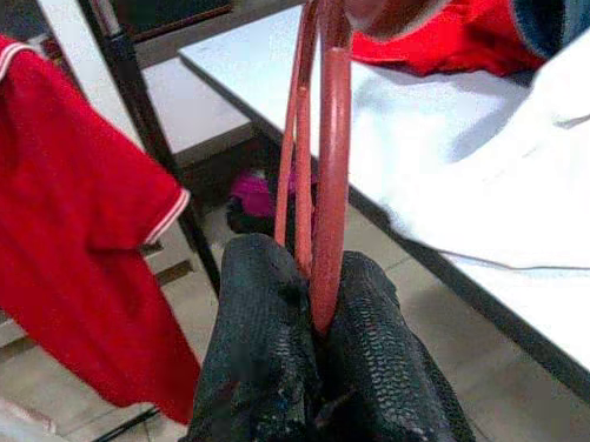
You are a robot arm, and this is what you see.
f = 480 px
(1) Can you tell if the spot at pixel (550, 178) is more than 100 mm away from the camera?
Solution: Yes.
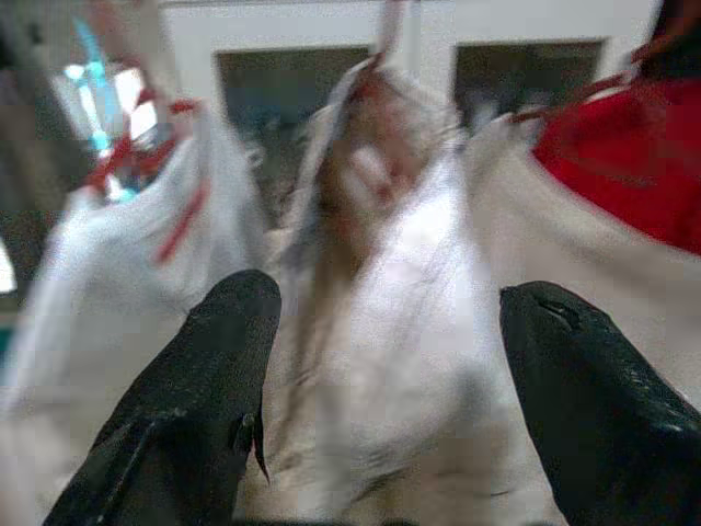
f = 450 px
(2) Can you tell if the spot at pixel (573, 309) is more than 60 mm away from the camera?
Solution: Yes.
